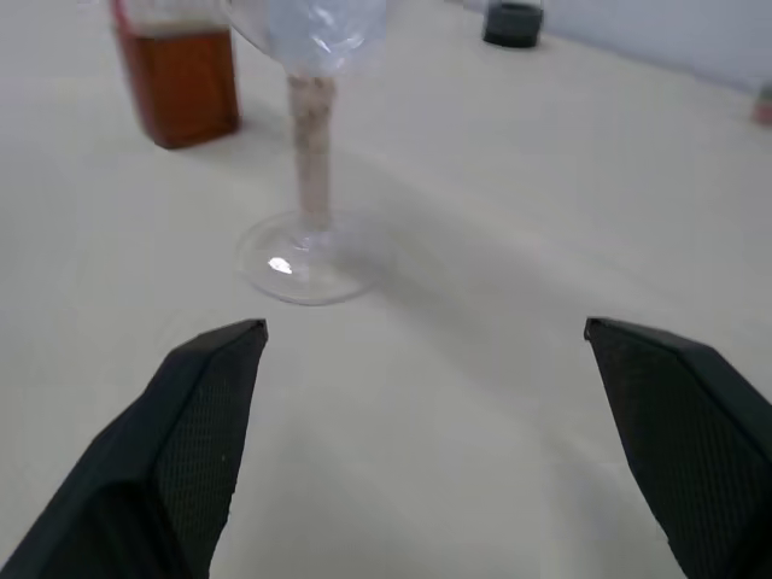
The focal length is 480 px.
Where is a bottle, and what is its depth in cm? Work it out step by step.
Pixel: (173, 41)
Edge pixels: (128, 76), (233, 63)
Size in pixels = sqrt((233 - 128)^2 + (76 - 63)^2) = 106 px
Real size: about 6.0 cm
Depth = focal length * real size / size in pixels = 480 * 6.0 / 106 = 27.2 cm
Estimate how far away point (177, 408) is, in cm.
6.3
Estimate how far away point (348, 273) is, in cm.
21.1
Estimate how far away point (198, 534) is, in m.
0.07
